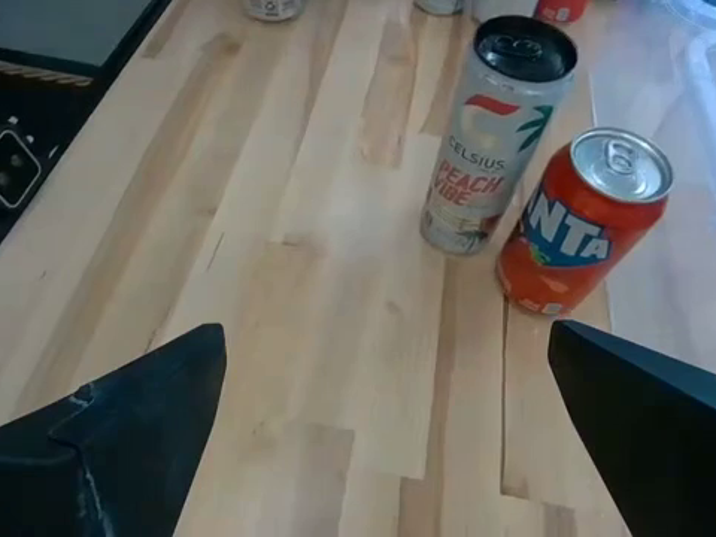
**For the spot at pixel x=293, y=485 and the spot at pixel x=597, y=419, whose distance to the camera is larger?**
The spot at pixel x=293, y=485 is the more distant one.

**For the spot at pixel x=105, y=290 and the spot at pixel x=249, y=487, whose distance to the camera is larger?**
The spot at pixel x=105, y=290 is the more distant one.

**How much distance separates the camera from the spot at pixel x=494, y=266 (centimeters)? Roughly is fine.**
36 cm from the camera.

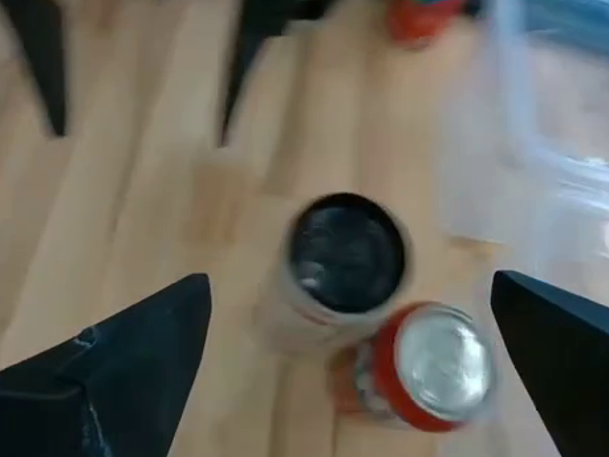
**For the spot at pixel x=232, y=316 and the spot at pixel x=94, y=363, whose distance to the camera is larger?**
The spot at pixel x=232, y=316 is the more distant one.

**For the spot at pixel x=372, y=400 and the spot at pixel x=549, y=440, whose distance to the camera is larger?**
The spot at pixel x=549, y=440 is the more distant one.

**How much distance separates the camera from the spot at pixel x=15, y=52 (centimeters)? Roughly is fine.**
36 cm from the camera.

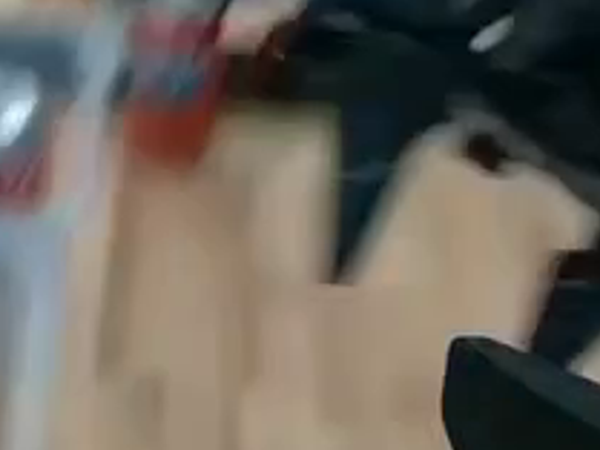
**For the spot at pixel x=466, y=75 and the spot at pixel x=463, y=219, whose distance to the camera is larger?**
The spot at pixel x=463, y=219 is the more distant one.

**For the spot at pixel x=475, y=365 and the spot at pixel x=107, y=302, whose distance to the camera is larger?**
The spot at pixel x=107, y=302 is the more distant one.

**How much distance separates the camera from the spot at pixel x=142, y=247 (centimeters)? Roughly is fine.**
62 cm from the camera.

